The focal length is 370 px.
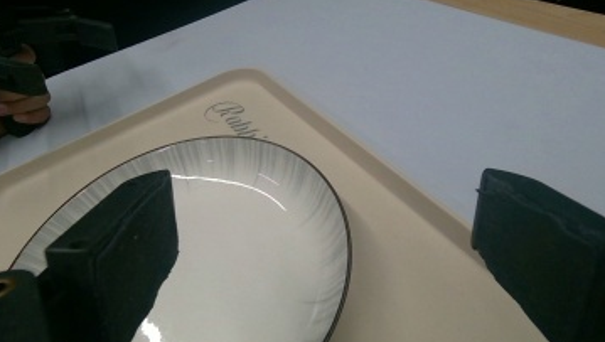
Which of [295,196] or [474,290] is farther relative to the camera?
[295,196]

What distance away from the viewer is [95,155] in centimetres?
31.0

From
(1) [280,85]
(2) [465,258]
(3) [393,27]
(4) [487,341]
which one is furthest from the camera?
(3) [393,27]

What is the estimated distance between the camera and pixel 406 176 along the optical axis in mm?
223

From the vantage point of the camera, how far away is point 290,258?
0.683 ft

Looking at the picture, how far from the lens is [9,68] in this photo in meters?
0.250

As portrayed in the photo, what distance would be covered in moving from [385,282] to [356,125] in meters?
0.132

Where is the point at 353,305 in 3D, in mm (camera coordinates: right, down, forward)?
(25, 67, 184)

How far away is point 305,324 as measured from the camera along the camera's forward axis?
18.1 cm

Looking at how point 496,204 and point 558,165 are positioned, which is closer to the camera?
point 496,204

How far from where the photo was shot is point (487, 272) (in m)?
0.185

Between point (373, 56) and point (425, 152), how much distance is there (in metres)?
0.140

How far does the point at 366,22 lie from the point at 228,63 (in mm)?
159

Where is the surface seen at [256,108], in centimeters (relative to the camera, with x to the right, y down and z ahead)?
(-4.0, -5.5, 31.8)

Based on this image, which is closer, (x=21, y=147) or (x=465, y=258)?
(x=465, y=258)

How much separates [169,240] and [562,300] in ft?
0.268

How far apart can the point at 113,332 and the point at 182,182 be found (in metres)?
0.199

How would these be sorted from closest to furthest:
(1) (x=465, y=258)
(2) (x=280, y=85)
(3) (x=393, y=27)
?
(1) (x=465, y=258), (2) (x=280, y=85), (3) (x=393, y=27)

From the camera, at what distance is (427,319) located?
0.174m

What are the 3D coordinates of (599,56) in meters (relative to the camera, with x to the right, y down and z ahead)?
(0.235, -0.091, 0.294)

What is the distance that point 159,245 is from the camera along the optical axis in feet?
0.269

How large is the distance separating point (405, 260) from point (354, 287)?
0.101 ft

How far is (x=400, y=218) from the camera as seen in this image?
21.5cm
